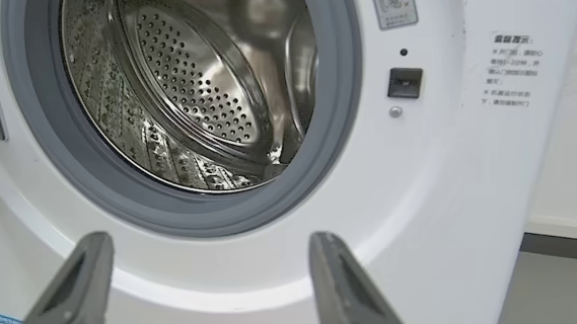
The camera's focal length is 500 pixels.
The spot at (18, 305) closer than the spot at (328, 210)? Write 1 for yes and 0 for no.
0
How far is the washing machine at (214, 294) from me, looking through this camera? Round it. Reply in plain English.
52 cm or so.
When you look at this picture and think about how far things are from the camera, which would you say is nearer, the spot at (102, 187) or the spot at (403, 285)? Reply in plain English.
That's the spot at (403, 285).
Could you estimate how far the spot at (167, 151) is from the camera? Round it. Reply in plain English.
I'd say 82 cm.
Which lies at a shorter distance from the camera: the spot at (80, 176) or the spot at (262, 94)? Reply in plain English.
Looks like the spot at (80, 176).
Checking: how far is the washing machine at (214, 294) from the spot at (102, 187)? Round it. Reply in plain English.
Roughly 17 cm.
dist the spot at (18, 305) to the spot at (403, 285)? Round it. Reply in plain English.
roughly 47 cm
